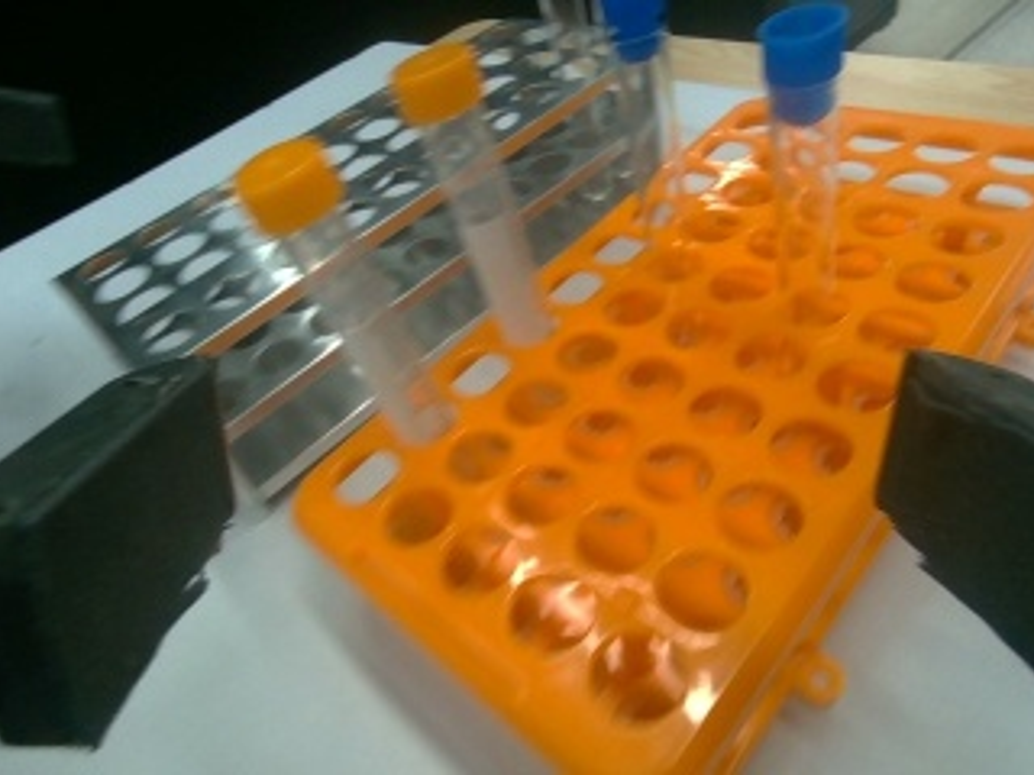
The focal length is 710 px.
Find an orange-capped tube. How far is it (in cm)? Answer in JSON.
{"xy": [289, 182], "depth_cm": 13.9}
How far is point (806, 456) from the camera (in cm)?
16.4
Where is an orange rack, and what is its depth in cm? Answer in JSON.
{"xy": [615, 544], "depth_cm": 16.0}
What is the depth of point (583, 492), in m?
0.168
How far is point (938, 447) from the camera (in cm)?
7.9
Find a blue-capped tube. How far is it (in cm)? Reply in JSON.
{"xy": [802, 37], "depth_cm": 14.1}
